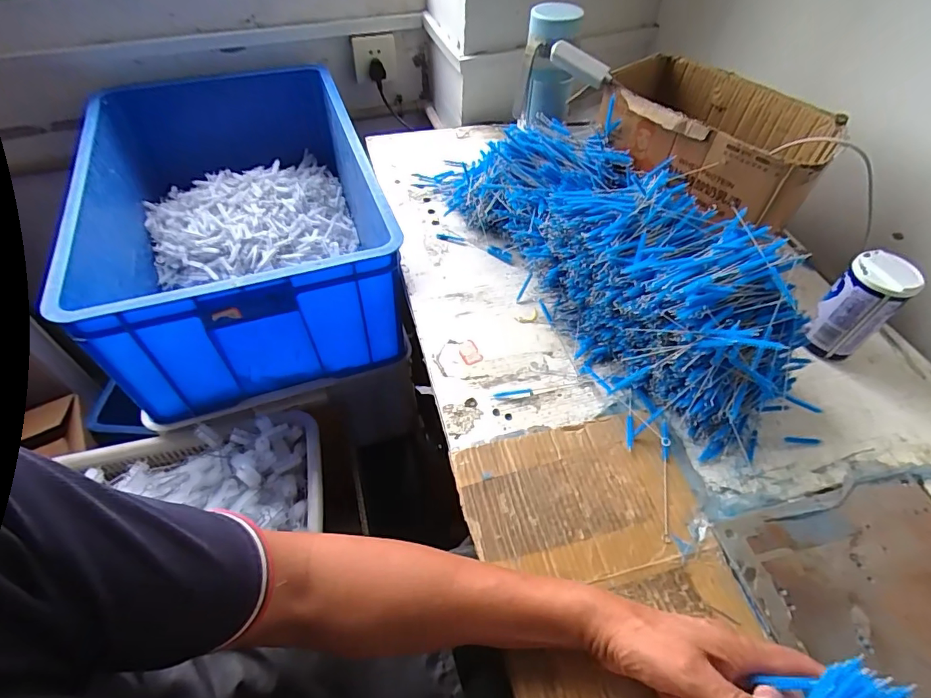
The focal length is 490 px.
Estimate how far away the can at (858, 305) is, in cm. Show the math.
Edges: (806, 348), (904, 258)
Physical span ≈ 15.6 cm
Span in the image = √((904 − 806)² + (348 − 258)²) = 133 px
Distance from the camera = focal length × physical span ÷ span in the image = 490 × 15.6 ÷ 133 = 57.5 cm
